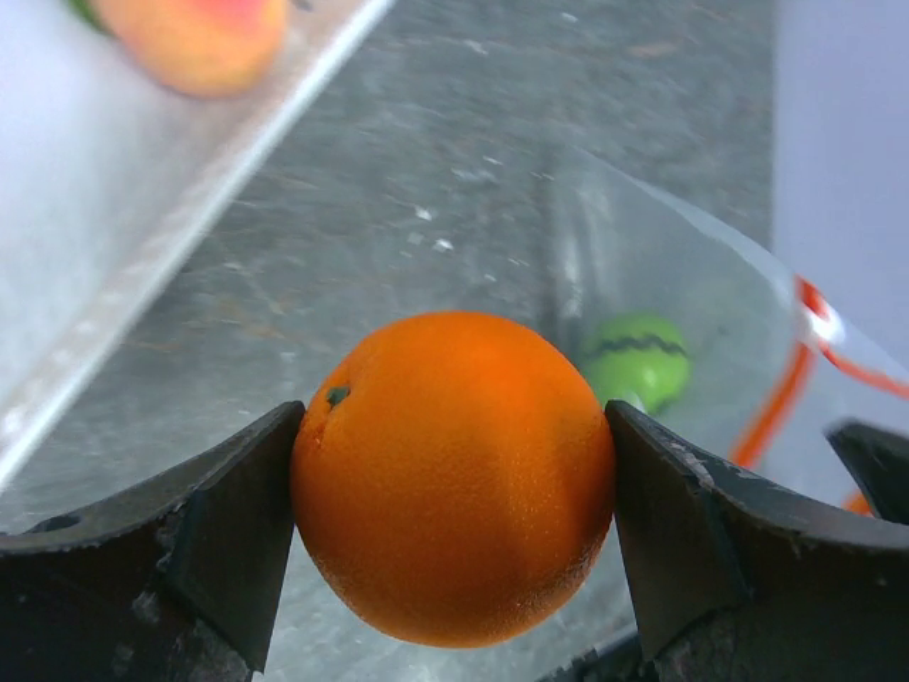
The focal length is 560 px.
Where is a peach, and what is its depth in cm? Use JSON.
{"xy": [203, 49], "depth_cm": 22.8}
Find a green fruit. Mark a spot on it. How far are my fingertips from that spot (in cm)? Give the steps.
Where the fingertips would meet: pixel (454, 411), depth ≈ 14.9 cm
Green fruit: pixel (635, 363), depth ≈ 39.8 cm
Forward = object depth − fingertip depth = 39.8 − 14.9 = 24.9 cm
Right of the fingertips ≈ 12.6 cm
Down from the fingertips ≈ -0.3 cm
Total distance = √(forward² + right² + down²) = √(24.9² + 12.6² + (-0.3)²) = 27.9 cm
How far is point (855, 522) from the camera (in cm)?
7.0
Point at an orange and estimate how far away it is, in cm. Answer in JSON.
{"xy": [452, 472], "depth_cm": 10.7}
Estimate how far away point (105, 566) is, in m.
0.063
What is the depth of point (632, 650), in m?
0.516
